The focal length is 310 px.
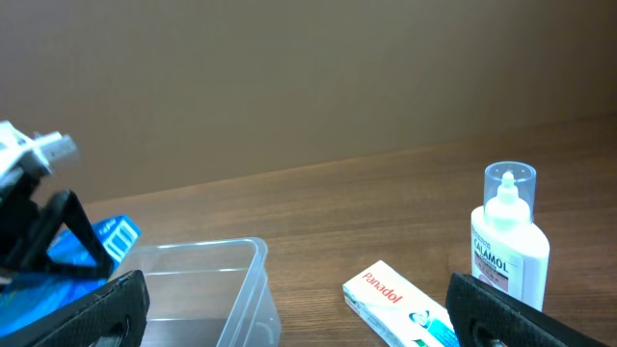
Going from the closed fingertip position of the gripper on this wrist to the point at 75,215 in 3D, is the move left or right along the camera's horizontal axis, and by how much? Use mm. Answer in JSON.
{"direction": "left", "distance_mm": 170}

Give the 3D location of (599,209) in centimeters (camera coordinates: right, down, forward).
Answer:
(33.1, 4.2, 35.0)

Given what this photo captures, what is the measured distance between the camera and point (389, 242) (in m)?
0.380

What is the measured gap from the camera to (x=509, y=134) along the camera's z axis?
1.853 ft

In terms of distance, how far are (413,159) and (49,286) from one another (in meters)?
0.517

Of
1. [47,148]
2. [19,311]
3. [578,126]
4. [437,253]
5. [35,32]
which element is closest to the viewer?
[19,311]

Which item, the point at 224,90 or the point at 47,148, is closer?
the point at 47,148

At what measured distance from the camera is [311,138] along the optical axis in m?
0.614

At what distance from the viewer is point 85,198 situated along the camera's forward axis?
73.2 cm

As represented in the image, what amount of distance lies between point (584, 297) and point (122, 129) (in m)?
0.747

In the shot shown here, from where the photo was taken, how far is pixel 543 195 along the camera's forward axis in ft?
1.291

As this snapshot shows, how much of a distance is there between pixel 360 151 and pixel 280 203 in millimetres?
199

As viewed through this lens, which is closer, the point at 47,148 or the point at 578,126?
the point at 47,148

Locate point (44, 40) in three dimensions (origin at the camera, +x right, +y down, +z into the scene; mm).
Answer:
(-480, -244, 571)

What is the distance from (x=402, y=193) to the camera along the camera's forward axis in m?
0.472

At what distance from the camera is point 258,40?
0.539 metres

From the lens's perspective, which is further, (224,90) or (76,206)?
(224,90)

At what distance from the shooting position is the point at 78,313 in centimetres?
6.6

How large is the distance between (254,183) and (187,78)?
23.5 cm

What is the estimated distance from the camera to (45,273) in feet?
0.679

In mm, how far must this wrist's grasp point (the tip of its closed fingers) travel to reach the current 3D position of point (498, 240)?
183

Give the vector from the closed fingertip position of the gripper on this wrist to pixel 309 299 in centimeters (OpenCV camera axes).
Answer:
(0.5, 9.9, 23.5)

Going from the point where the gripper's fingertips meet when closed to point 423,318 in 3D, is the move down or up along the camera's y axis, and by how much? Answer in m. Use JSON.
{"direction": "down", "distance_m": 0.082}

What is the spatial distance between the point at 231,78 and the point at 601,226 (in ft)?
1.835

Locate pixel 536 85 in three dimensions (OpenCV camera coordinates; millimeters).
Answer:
(398, -150, 533)

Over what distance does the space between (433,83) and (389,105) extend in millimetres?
82

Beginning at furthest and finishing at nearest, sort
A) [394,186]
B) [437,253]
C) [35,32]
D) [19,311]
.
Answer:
[35,32]
[394,186]
[437,253]
[19,311]
